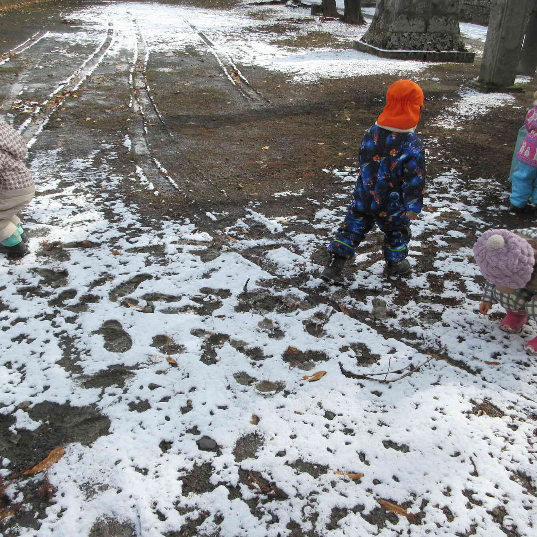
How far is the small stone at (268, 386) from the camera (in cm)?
241.4
